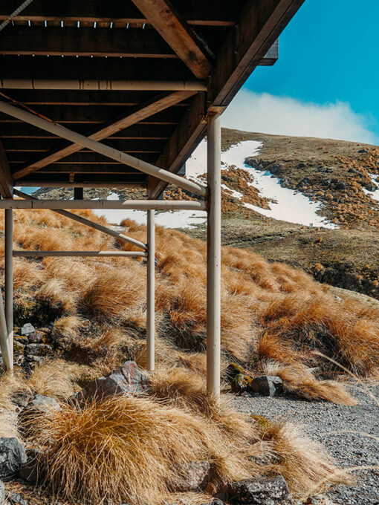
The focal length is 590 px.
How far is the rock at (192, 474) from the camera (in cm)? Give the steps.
Edge pixels: (172, 490), (208, 462)
Physical size ≈ 30.3 cm
Size in pixels = √((208 − 172)² + (490 − 462)²) = 46 px
Depth = focal length × physical size ÷ size in pixels = 590 × 30.3 ÷ 46 = 388.6 cm
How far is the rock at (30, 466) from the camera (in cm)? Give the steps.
Edge pixels: (38, 449), (27, 482)
Physical size ≈ 22.6 cm
Size in pixels = √((38 − 27)² + (482 − 449)²) = 35 px
Depth = focal length × physical size ÷ size in pixels = 590 × 22.6 ÷ 35 = 381.0 cm
